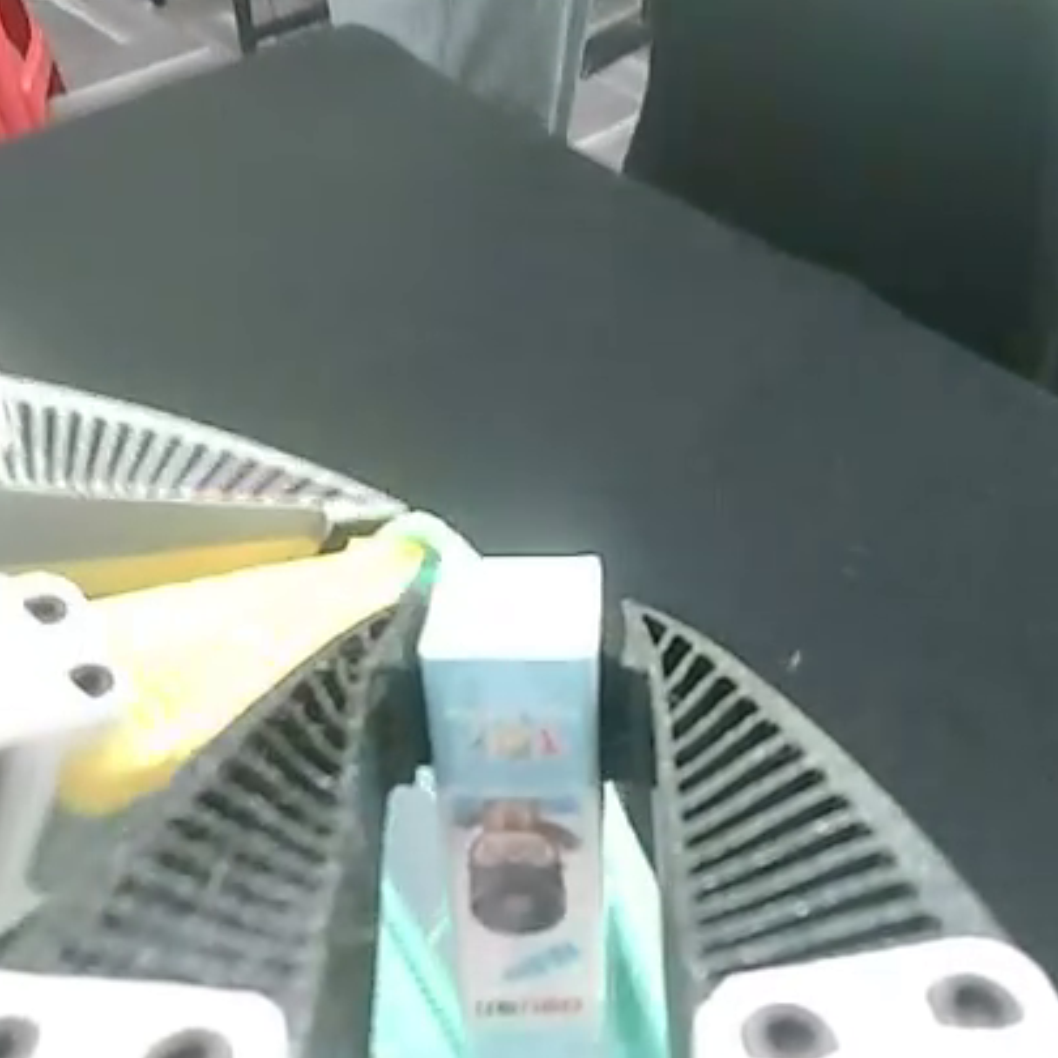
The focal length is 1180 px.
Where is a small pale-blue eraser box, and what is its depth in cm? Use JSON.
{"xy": [510, 800], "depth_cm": 12.1}
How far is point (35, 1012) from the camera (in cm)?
7.2
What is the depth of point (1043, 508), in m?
0.505
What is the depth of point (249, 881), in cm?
8.7
